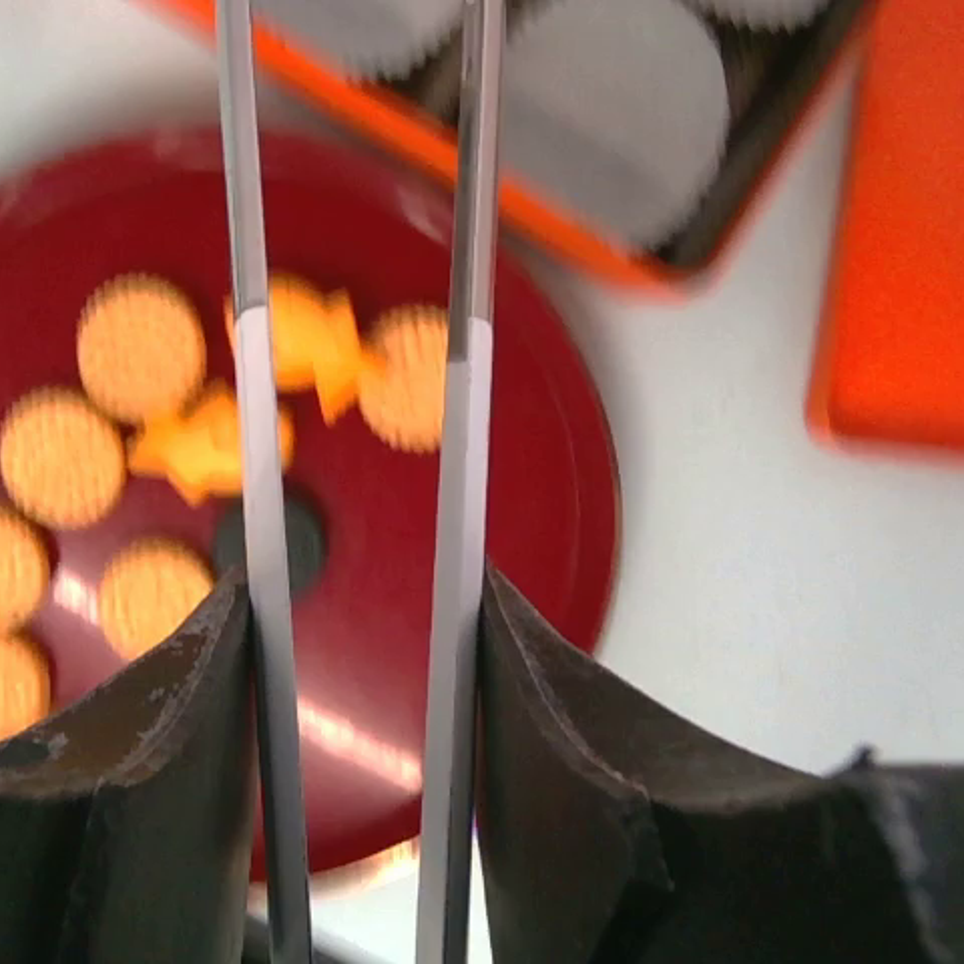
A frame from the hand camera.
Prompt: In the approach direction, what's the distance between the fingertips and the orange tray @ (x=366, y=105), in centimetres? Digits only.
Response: 18.2

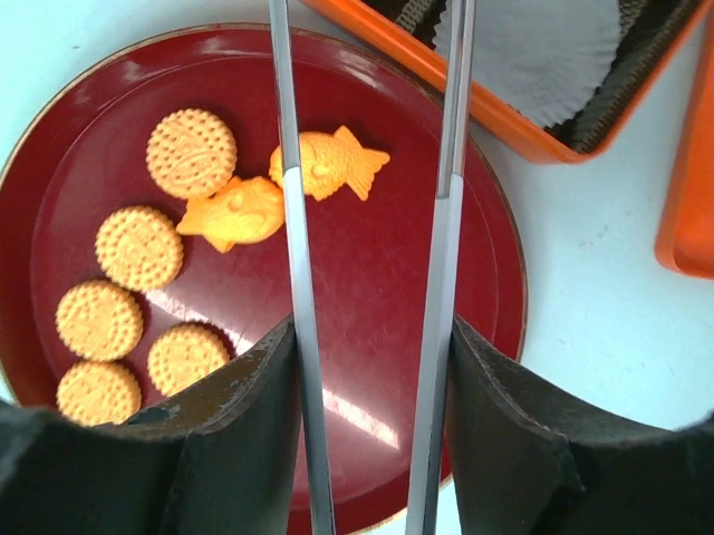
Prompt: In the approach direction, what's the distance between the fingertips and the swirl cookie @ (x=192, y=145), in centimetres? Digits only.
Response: 13.1

